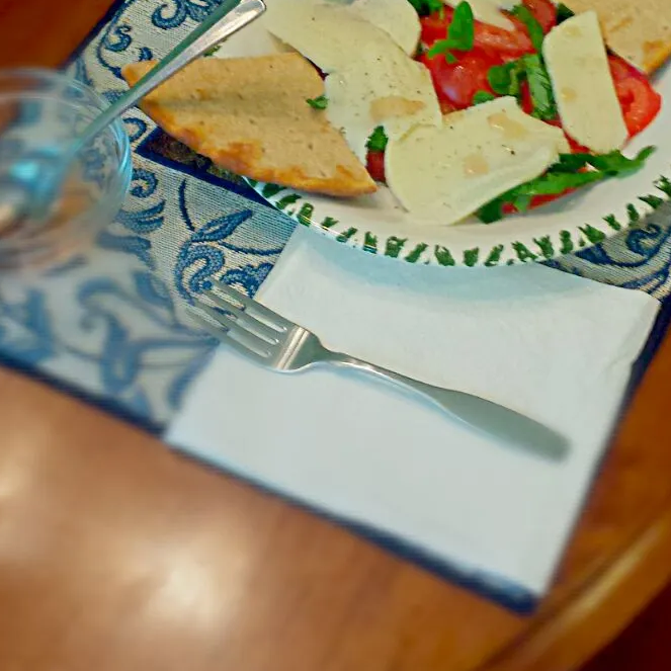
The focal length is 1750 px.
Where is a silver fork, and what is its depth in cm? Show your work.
Pixel: (310, 352)
Endpoints: (192, 305), (566, 449)
Size in the image = √((566 − 192)² + (449 − 305)²) = 401 px
Physical size ≈ 16.4 cm
Depth = focal length × physical size ÷ size in the image = 1750 × 16.4 ÷ 401 = 71.6 cm
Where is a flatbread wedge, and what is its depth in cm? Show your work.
Pixel: (256, 121)
Endpoints: (126, 64), (374, 183)
Size in the image = √((374 − 126)² + (183 − 64)²) = 275 px
Physical size ≈ 12.2 cm
Depth = focal length × physical size ÷ size in the image = 1750 × 12.2 ÷ 275 = 77.6 cm
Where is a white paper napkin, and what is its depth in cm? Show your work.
Pixel: (409, 434)
Endpoints: (187, 396), (616, 413)
Size in the image = √((616 − 187)² + (413 − 396)²) = 429 px
Physical size ≈ 17.2 cm
Depth = focal length × physical size ÷ size in the image = 1750 × 17.2 ÷ 429 = 70.2 cm
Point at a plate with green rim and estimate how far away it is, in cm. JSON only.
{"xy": [540, 223], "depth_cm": 74.2}
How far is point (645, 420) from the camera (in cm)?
69.7
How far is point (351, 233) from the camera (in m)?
0.732
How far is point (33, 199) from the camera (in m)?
0.773
